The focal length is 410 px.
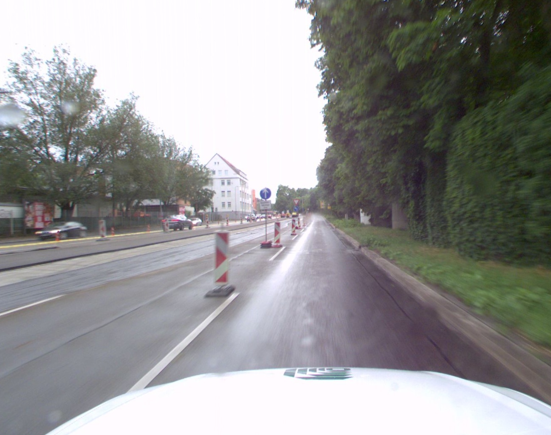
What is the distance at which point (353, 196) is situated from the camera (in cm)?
4374

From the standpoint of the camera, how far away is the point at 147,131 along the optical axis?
50.1 m

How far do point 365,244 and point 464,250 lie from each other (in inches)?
306

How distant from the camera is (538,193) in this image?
8.10 metres

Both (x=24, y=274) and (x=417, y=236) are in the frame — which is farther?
(x=417, y=236)

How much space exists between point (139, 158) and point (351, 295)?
1829 inches

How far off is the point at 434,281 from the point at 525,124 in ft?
13.1

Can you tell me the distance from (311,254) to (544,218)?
9318 mm

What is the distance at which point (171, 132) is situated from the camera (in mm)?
74794

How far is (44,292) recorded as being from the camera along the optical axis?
30.3 ft

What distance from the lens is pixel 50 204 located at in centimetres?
4175

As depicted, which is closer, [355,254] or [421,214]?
[355,254]

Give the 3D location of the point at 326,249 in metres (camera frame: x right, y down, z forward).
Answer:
(2.44, 1.43, 18.77)

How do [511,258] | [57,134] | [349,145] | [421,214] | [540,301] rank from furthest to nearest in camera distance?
[57,134], [349,145], [421,214], [511,258], [540,301]

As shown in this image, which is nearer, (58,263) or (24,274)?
(24,274)

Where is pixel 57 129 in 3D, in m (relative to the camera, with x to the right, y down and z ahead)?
(-21.11, -8.59, 42.11)

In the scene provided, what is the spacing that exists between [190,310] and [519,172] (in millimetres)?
8034

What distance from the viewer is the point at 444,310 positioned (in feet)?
19.1

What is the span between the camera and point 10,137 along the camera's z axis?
46103 mm

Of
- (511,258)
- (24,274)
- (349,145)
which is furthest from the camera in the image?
(349,145)

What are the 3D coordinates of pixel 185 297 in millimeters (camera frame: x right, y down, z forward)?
(-1687, 1530, 8173)

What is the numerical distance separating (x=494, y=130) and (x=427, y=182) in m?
6.84

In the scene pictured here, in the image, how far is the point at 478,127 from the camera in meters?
9.80
